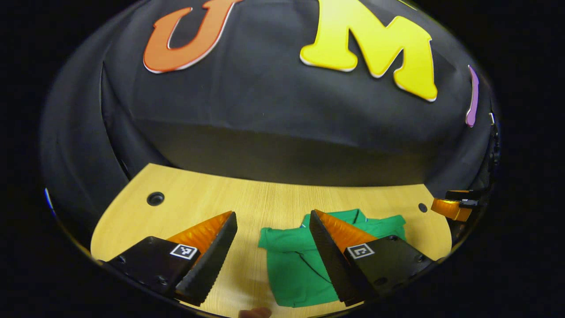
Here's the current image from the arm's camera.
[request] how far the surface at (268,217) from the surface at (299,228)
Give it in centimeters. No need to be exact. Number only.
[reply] 8
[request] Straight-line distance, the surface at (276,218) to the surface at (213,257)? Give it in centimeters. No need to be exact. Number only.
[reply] 26
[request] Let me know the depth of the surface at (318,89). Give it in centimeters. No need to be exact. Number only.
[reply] 20
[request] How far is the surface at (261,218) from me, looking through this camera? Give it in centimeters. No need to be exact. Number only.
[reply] 30
